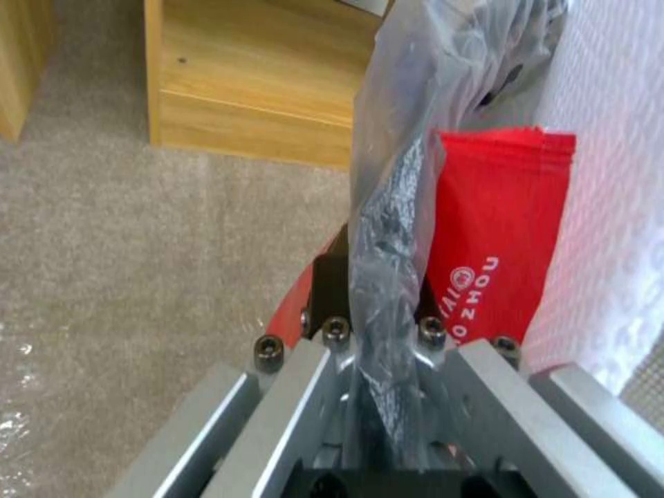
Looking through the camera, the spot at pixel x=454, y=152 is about 12 cm away.
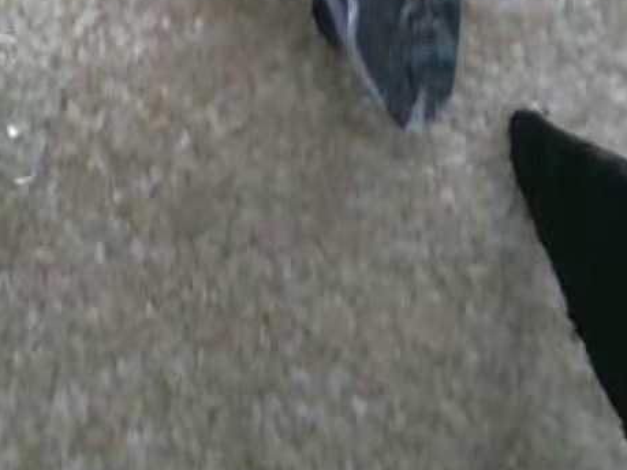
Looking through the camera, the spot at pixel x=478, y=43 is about 14 cm away.
